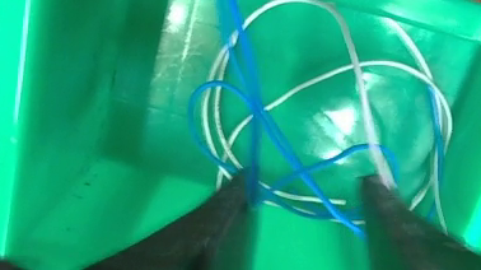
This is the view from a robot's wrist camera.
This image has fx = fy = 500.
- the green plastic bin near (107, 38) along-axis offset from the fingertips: 0.061 m
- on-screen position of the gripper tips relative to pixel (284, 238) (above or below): above
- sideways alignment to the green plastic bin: 0.076 m left
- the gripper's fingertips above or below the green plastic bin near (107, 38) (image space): below
